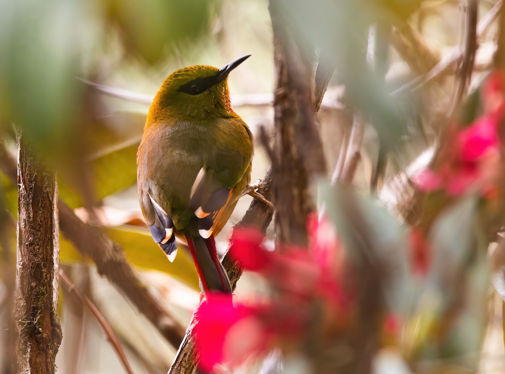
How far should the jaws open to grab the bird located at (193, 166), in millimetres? 51 millimeters.
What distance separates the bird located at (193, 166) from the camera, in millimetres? 349 millimeters.
